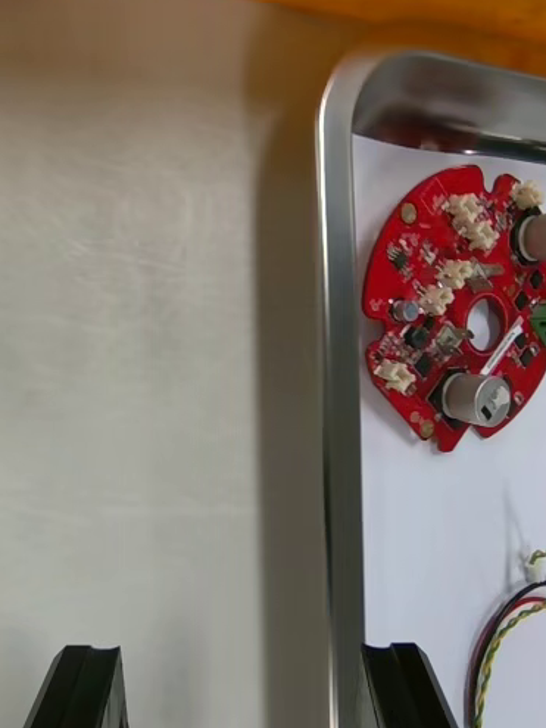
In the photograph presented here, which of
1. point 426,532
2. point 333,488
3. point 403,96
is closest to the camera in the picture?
point 333,488

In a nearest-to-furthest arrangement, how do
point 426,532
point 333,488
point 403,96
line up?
point 333,488 < point 403,96 < point 426,532

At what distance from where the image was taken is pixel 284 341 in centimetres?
18.3

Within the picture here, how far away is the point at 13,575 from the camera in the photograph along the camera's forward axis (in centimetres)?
14.8

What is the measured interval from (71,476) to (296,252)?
0.10 metres

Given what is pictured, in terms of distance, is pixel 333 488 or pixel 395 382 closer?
pixel 333 488

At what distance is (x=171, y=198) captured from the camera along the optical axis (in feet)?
0.56

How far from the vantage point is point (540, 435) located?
0.22 metres

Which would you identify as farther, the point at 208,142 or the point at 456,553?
the point at 456,553

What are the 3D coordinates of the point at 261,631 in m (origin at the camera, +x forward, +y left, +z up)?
(0.179, 0.004, -0.084)

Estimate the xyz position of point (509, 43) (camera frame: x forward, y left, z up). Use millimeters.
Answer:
(201, -80, 108)

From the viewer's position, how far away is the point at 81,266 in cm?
15.8

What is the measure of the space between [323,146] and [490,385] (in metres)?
0.09

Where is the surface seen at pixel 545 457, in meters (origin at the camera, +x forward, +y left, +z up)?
(0.224, -0.103, -0.036)

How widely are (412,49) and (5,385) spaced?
141mm

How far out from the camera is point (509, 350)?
20.6 centimetres

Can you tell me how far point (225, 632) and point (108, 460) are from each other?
2.56 inches

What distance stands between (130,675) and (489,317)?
0.16m

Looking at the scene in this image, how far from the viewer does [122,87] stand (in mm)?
164

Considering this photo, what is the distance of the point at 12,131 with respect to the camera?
15.1cm

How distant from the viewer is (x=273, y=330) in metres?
0.18

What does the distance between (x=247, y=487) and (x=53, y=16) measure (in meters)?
0.14

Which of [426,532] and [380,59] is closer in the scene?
[380,59]
